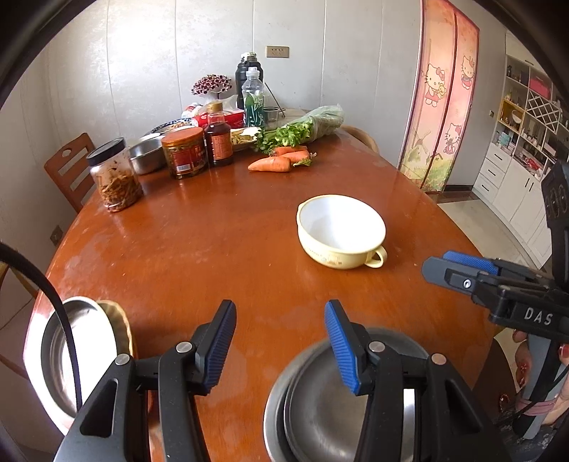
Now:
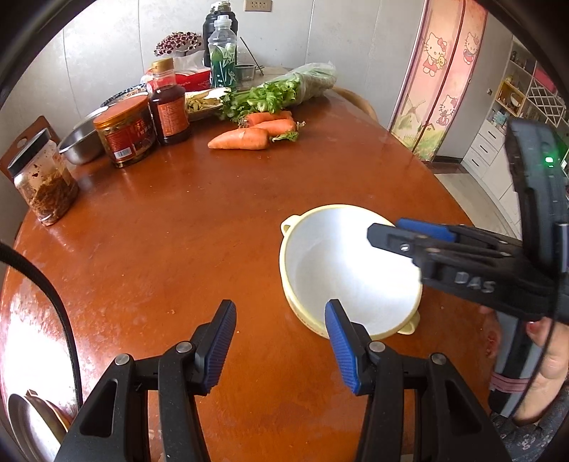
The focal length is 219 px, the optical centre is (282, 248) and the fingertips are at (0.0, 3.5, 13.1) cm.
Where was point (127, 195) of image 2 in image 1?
[183, 198]
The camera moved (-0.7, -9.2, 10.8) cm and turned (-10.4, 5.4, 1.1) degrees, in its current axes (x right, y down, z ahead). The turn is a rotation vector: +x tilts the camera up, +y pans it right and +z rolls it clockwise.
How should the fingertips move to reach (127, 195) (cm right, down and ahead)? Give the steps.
In image 1: (183, 198)
Lens distortion: too large to triangulate
Depth by eye ~ 23.3 cm
Right of the camera ~ -20.7 cm
Down from the camera ~ -7.0 cm
From the fingertips = (right, down, depth) - fingertips = (-20.7, -7.0, 23.3) - (0.0, 3.5, 13.1) = (-20.7, -10.5, 10.2) cm
Is that point where the fingertips would close? no
